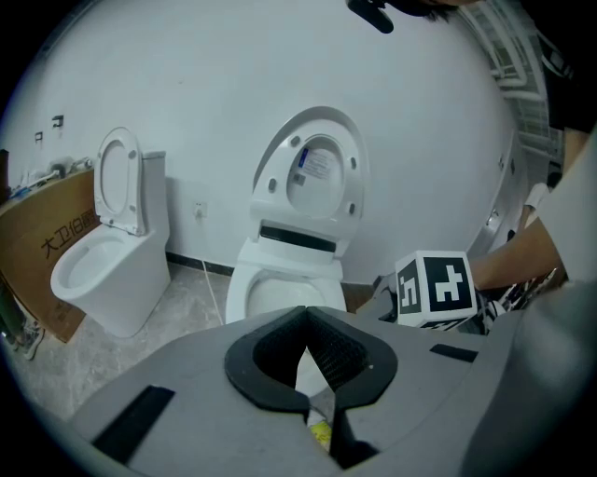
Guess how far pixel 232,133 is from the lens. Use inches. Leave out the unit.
19.1
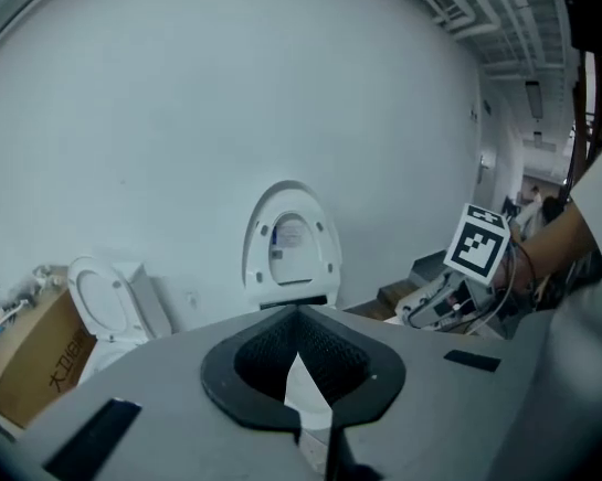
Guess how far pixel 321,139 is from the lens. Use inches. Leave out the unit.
26.7
